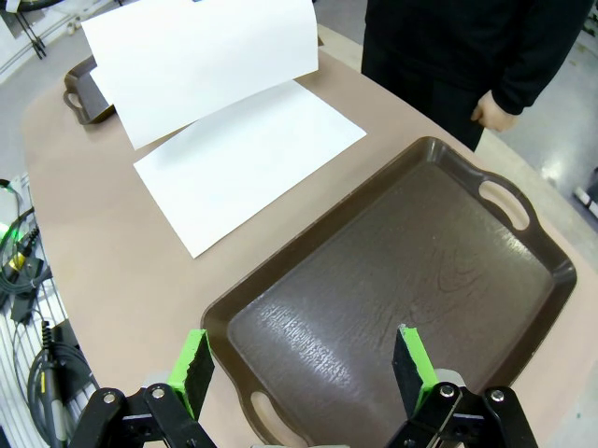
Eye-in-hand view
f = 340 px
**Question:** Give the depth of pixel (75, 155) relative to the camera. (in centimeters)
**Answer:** Approximately 58.8 centimeters.

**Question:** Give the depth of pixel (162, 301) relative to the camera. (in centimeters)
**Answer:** Approximately 41.9 centimeters.

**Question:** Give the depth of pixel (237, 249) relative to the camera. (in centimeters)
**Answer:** Approximately 42.6 centimeters.

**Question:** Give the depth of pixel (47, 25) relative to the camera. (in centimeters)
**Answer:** Approximately 238.7 centimeters.

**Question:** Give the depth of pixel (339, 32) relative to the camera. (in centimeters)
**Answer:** Approximately 188.2 centimeters.

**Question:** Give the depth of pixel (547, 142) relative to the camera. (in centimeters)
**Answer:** Approximately 137.8 centimeters.

